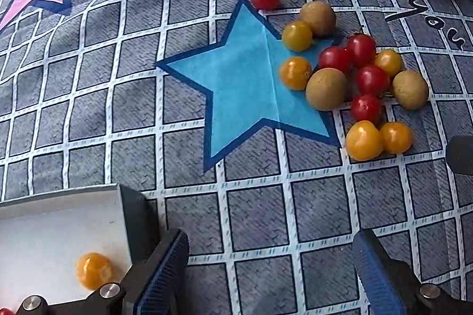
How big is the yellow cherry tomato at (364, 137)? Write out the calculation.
Real size ≈ 2.4 cm
Endpoints: (364, 120), (364, 160)
Size in pixels = 160 - 120 = 40 px
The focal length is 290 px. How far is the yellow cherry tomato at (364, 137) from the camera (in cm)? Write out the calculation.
Depth = focal length × real size / size in pixels = 290 × 2.4 / 40 = 17.4 cm
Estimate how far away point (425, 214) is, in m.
0.175
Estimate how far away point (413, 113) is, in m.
0.193
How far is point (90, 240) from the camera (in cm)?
16.4
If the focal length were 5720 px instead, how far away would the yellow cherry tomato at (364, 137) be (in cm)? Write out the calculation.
Depth = focal length × real size / size in pixels = 5720 × 2.4 / 40 = 343.2 cm
